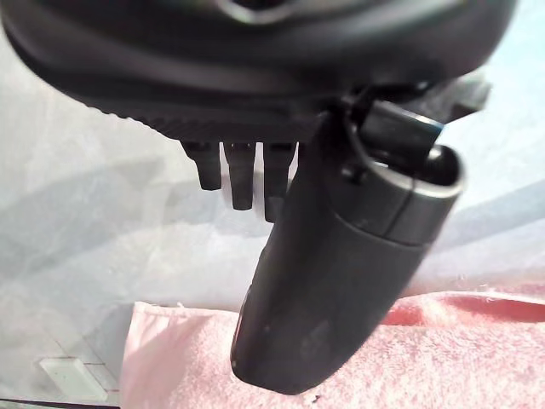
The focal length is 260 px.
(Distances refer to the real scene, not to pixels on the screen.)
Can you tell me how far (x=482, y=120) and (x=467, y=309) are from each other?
125 mm

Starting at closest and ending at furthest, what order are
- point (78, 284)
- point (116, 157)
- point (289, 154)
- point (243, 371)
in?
point (243, 371) < point (289, 154) < point (116, 157) < point (78, 284)

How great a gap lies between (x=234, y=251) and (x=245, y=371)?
0.123 metres

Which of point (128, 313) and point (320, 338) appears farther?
point (128, 313)

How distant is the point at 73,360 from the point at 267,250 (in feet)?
1.337

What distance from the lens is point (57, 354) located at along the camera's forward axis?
334 mm

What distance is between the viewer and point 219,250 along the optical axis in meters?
0.211

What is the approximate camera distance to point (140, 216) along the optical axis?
215mm

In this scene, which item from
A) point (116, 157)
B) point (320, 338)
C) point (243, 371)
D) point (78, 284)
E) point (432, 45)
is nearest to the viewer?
point (432, 45)

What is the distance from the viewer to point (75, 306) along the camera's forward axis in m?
0.283

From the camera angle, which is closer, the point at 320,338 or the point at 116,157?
the point at 320,338

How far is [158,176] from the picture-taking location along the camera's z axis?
7.72 inches

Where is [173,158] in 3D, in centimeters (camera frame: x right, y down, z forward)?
(-7.4, -3.9, 18.8)

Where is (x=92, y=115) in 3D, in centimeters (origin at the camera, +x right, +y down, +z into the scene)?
(-13.4, -7.1, 18.7)

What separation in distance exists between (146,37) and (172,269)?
0.714 feet

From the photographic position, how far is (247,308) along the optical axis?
86 mm

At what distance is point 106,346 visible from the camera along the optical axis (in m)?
0.299

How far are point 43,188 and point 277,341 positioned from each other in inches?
10.33

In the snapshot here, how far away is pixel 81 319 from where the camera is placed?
0.951ft

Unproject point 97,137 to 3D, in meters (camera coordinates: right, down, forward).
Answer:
(-0.134, -0.056, 0.194)

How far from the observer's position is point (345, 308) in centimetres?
6.2

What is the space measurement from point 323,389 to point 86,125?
247 mm

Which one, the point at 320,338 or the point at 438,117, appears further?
the point at 320,338
